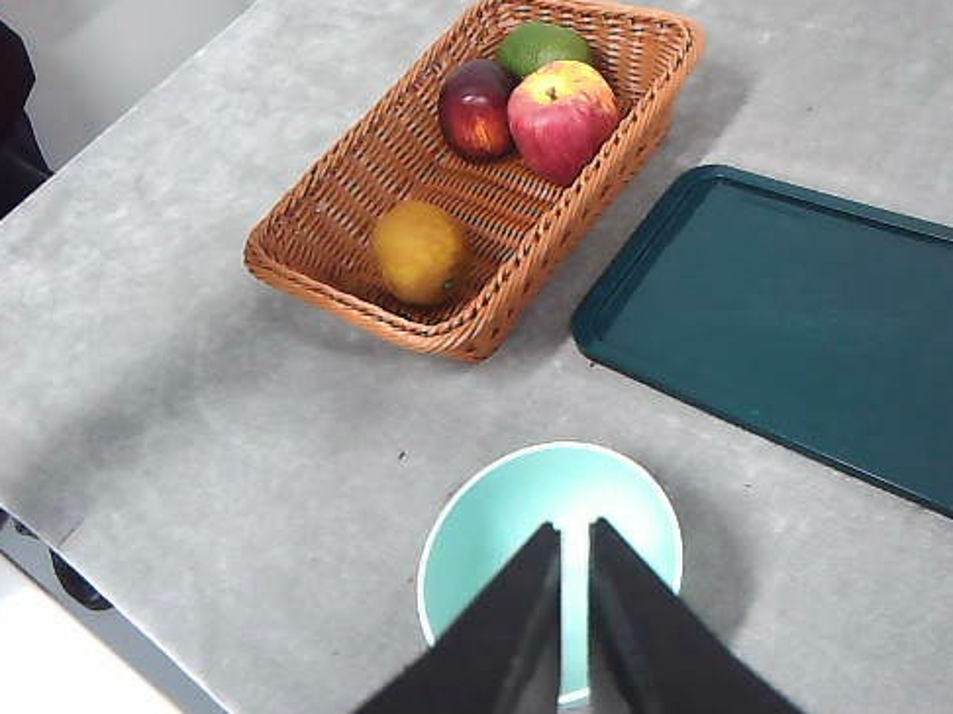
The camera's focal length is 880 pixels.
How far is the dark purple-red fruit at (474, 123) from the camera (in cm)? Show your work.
True size ≈ 6.7 cm
Edge pixels: (473, 159), (476, 59)
Size in pixels = √((476 − 473)² + (159 − 59)²) = 100 px
Distance from the camera = focal length × true size / size in pixels = 880 × 6.7 / 100 = 59.0 cm
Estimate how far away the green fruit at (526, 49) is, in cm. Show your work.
True size ≈ 6.4 cm
Edge pixels: (494, 56), (583, 38)
Size in pixels = √((583 − 494)² + (56 − 38)²) = 91 px
Distance from the camera = focal length × true size / size in pixels = 880 × 6.4 / 91 = 61.9 cm
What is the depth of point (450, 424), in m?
0.516
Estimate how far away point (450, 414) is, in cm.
52.0
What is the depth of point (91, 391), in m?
0.608
